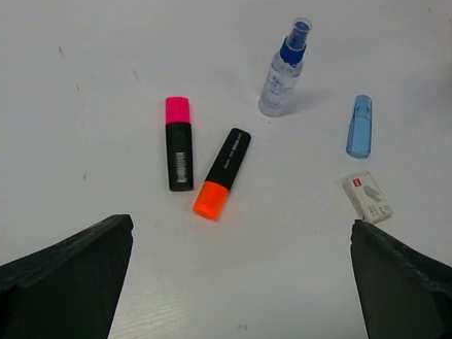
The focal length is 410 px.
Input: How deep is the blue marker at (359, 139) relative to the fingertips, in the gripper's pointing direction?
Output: The axial distance from the jaws to the blue marker at (359, 139) is 24.9 centimeters.
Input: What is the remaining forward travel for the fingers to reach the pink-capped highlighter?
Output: Projected onto the approach axis, the distance from the fingertips to the pink-capped highlighter comes to 24.4 centimeters.
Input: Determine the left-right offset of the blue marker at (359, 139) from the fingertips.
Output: Measured left/right from the fingertips, the blue marker at (359, 139) sits 12.3 centimeters to the right.
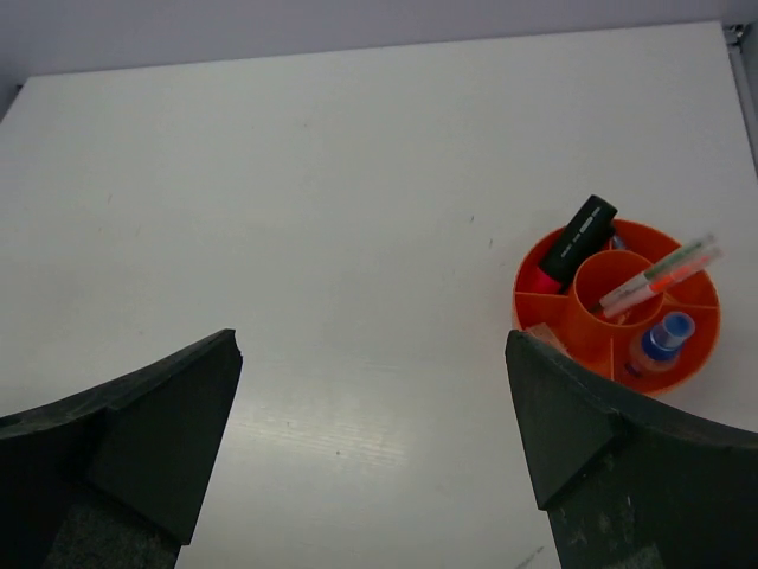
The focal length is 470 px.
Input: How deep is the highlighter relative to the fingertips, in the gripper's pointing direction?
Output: The axial distance from the jaws to the highlighter is 18.4 centimeters.
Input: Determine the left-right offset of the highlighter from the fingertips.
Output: Measured left/right from the fingertips, the highlighter sits 16.1 centimeters to the right.
